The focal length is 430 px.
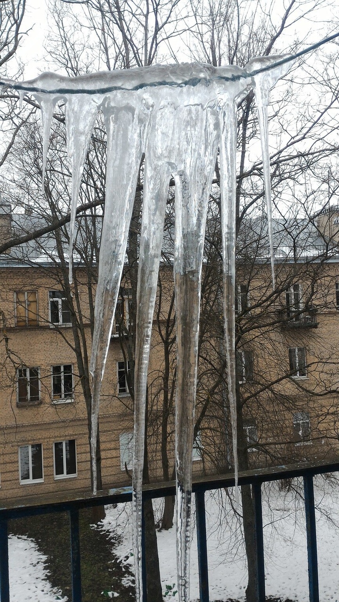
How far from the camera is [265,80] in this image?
1149 mm

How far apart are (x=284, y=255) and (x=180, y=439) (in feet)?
23.7

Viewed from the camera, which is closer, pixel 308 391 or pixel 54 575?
pixel 308 391

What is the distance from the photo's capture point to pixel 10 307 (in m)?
12.6

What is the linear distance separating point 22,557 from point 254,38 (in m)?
12.0

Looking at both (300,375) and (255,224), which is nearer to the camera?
(255,224)

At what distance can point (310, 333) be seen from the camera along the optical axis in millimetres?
9742

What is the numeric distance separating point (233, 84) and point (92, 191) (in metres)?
7.97

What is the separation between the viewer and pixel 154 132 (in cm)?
116

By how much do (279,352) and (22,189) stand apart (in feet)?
20.3

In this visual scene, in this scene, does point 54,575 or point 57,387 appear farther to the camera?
point 57,387

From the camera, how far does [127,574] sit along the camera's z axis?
948 cm

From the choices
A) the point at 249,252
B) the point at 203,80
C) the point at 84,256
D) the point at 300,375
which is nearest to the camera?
the point at 203,80

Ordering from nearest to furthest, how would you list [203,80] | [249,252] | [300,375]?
[203,80] → [249,252] → [300,375]

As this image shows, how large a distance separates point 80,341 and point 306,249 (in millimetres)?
8427

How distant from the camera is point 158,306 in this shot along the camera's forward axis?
24.6ft

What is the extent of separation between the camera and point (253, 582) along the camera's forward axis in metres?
7.41

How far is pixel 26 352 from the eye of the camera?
1315cm

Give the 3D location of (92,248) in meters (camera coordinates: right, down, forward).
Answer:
(-1.53, -1.04, 8.58)

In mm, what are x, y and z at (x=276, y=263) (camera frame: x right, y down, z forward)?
(1868, -661, 7547)

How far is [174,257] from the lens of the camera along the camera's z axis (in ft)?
3.88

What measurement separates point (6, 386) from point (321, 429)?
8.21 m

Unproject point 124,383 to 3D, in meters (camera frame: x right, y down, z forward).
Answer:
(-1.56, 2.87, 15.05)
